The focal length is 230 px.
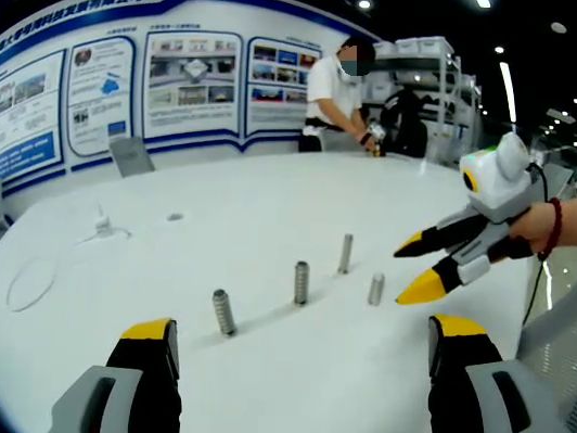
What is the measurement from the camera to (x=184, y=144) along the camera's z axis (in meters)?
1.933

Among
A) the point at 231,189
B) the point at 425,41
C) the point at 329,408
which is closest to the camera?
the point at 329,408

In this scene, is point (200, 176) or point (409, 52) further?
point (409, 52)

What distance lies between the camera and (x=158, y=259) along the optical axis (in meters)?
0.325

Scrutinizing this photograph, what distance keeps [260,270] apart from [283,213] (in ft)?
0.687

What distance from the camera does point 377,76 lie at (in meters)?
2.450

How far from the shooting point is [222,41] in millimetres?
1688

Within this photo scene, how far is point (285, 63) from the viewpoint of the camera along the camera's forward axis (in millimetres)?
2140

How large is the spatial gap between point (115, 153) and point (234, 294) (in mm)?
1292

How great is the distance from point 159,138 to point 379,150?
1.819m

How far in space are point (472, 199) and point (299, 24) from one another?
2852mm

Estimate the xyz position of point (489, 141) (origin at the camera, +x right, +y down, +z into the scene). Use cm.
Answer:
(486.5, -181.9, 377.4)

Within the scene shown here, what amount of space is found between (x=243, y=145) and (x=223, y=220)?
1997 mm

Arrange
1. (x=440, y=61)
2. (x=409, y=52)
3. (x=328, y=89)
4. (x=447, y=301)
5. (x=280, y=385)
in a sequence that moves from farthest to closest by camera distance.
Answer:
(x=409, y=52)
(x=440, y=61)
(x=328, y=89)
(x=447, y=301)
(x=280, y=385)

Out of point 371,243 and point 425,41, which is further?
point 425,41

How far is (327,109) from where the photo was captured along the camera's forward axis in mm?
1311

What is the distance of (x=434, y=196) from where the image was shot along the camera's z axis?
655 millimetres

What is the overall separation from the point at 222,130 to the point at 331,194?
1.836 meters

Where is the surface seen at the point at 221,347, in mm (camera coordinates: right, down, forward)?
(-68, 131, 197)

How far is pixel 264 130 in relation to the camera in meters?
2.350

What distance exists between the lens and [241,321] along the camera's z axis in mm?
232

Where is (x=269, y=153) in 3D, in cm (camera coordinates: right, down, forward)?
(-21.4, -69.8, 249.3)

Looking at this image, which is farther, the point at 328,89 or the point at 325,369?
the point at 328,89
